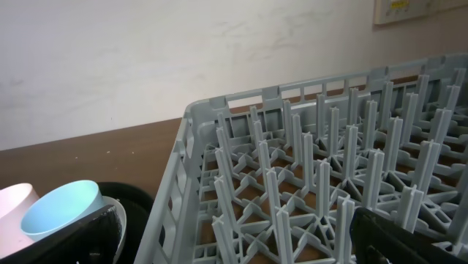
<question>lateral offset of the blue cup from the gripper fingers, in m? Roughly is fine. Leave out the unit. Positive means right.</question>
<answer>-0.20</answer>
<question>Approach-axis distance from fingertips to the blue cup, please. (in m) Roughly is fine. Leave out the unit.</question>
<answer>0.14</answer>
